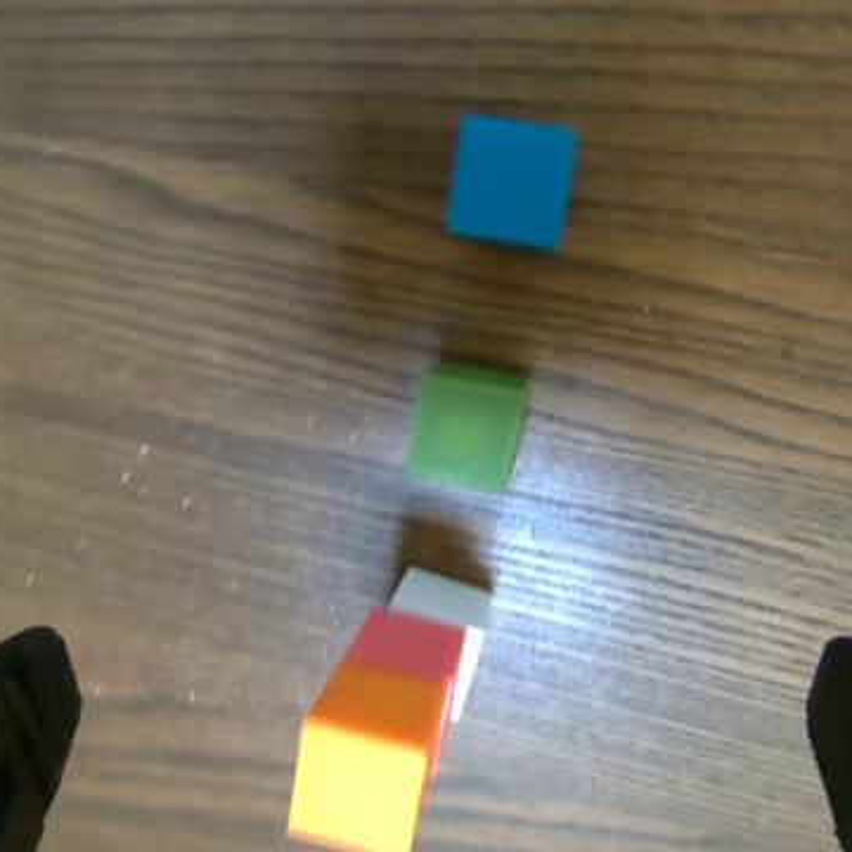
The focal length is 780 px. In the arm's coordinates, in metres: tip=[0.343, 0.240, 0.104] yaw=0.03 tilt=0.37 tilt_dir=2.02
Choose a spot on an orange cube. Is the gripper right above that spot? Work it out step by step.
Orange cube: at (375, 723)
Spot straight below the gripper: (509, 480)
Offset right in the image ≈ -0.021 m
Offset up in the image ≈ -0.036 m
Image right, in the arm's axes = (cos(yaw), sin(yaw)) = (cos(0.03), sin(0.03)) = (1.000, 0.030)
Image up, in the arm's axes = (-sin(yaw), cos(yaw)) = (-0.030, 1.000)
Move = offset right · image right + offset up · image up = -0.021 · (1.000, 0.030) + (-0.036) · (-0.030, 1.000) = (-0.020, -0.037) m
New position = tip + move = (0.343, 0.240) + (-0.020, -0.037) = (0.323, 0.203) m
Distance to move = √((-0.020)² + (-0.037)²) = 0.042 m
Lined up (within 0.02 m)? 0.042 ≥ 0.02, so no
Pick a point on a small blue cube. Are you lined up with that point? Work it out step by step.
Small blue cube: at (517, 155)
Spot straight below the gripper: (509, 480)
Offset right in the image ≈ 0.000 m
Offset up in the image ≈ 0.082 m
Image right, in the arm's axes = (cos(yaw), sin(yaw)) = (cos(0.03), sin(0.03)) = (1.000, 0.030)
Image up, in the arm's axes = (-sin(yaw), cos(yaw)) = (-0.030, 1.000)
Move = offset right · image right + offset up · image up = 0.000 · (1.000, 0.030) + 0.082 · (-0.030, 1.000) = (-0.002, 0.082) m
New position = tip + move = (0.343, 0.240) + (-0.002, 0.082) = (0.341, 0.322) m
Distance to move = √((-0.002)² + 0.082²) = 0.082 m
Lined up (within 0.02 m)? 0.082 ≥ 0.02, so no
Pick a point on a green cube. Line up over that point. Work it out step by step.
Green cube: at (474, 401)
Spot straight below the gripper: (509, 480)
Offset right in the image ≈ -0.008 m
Offset up in the image ≈ 0.025 m
Image right, in the arm's axes = (cos(yaw), sin(yaw)) = (cos(0.03), sin(0.03)) = (1.000, 0.030)
Image up, in the arm's axes = (-sin(yaw), cos(yaw)) = (-0.030, 1.000)
Move = offset right · image right + offset up · image up = -0.008 · (1.000, 0.030) + 0.025 · (-0.030, 1.000) = (-0.009, 0.025) m
New position = tip + move = (0.343, 0.240) + (-0.009, 0.025) = (0.334, 0.265) m
Distance to move = √((-0.009)² + 0.025²) = 0.027 m
Lined up already (within 0.02 m)? 0.027 ≥ 0.02, so no
